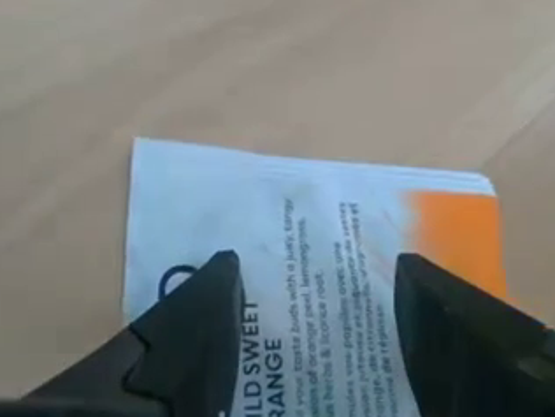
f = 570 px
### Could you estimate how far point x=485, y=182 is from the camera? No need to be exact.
12 cm

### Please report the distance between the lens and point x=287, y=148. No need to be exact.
11 cm

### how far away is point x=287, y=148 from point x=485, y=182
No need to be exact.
5 cm

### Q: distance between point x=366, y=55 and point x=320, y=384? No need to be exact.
7 cm

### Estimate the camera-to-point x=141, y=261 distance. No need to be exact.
10 cm

